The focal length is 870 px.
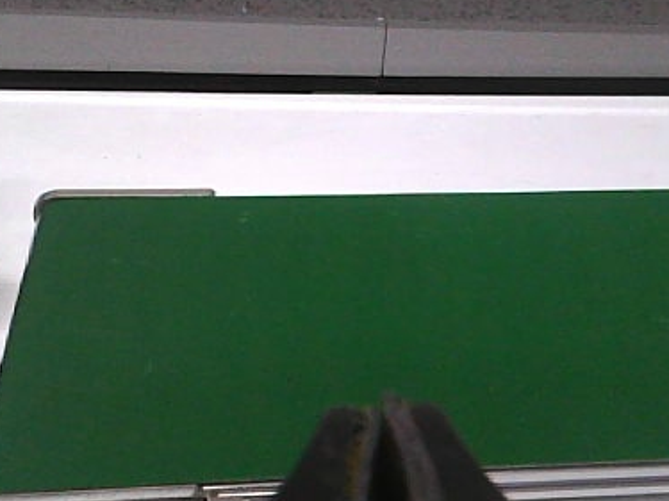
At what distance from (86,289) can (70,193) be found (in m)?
0.058

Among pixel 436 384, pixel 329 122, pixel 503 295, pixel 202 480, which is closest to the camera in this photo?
pixel 202 480

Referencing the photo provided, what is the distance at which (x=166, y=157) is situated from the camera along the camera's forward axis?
534 millimetres

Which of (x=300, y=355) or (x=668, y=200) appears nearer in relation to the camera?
(x=300, y=355)

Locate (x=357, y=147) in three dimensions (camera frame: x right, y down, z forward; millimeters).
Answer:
(15, -65, 550)

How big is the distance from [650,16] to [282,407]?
38.2cm

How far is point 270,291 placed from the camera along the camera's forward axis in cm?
36.9

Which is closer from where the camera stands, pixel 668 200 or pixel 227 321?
pixel 227 321

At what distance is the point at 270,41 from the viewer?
1.853 feet

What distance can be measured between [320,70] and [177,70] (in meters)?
0.093

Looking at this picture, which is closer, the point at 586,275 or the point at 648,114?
the point at 586,275

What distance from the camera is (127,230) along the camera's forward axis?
1.281 ft

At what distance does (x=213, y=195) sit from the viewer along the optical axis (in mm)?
407

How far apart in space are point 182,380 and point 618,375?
0.170m

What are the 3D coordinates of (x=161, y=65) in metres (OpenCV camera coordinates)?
(-0.112, -0.120, 0.577)

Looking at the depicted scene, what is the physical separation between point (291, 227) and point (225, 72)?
0.221 meters

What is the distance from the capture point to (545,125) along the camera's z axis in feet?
1.887

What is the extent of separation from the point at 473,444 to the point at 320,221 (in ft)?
0.424

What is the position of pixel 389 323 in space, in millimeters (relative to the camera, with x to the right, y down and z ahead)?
(23, 30, 358)

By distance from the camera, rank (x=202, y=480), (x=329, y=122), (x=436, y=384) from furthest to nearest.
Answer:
(x=329, y=122) → (x=436, y=384) → (x=202, y=480)

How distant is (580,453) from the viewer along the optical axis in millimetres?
317

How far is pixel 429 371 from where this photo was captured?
13.43 inches

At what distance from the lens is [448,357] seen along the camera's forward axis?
34.7 centimetres
